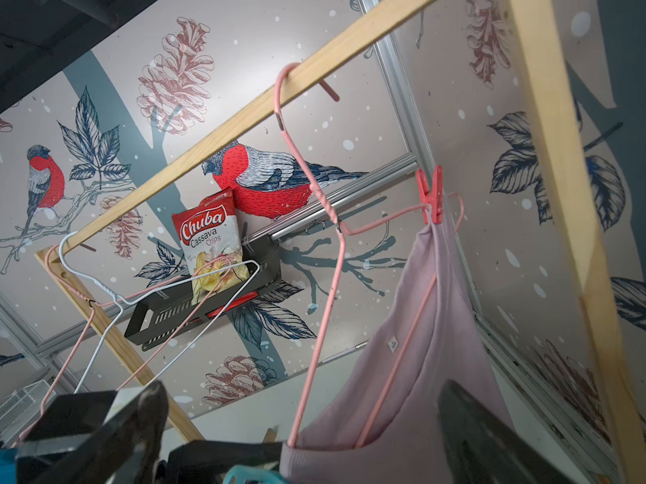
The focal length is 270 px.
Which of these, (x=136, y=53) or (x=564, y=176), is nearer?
(x=564, y=176)

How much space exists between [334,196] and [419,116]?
0.798 ft

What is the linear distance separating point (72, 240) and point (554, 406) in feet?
2.714

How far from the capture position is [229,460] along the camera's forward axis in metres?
0.177

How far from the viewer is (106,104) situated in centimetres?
59.8

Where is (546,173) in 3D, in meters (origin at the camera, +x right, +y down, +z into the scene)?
(0.105, -0.030, 0.138)

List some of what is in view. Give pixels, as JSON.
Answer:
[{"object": "red-pink clothespin", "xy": [431, 197]}]

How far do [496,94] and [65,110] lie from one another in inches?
34.42

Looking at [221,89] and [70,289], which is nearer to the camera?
[70,289]

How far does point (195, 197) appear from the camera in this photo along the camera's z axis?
2.277ft

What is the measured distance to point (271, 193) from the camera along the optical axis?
0.703 meters

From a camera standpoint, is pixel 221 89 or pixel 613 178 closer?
pixel 613 178

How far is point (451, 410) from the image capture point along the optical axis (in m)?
0.088

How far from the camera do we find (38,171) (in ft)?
2.070

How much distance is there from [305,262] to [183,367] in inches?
20.70

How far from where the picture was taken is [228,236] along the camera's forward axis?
62.7cm

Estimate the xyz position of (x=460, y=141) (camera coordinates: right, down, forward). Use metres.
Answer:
(0.236, -0.164, 0.495)

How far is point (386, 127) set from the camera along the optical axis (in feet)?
2.153
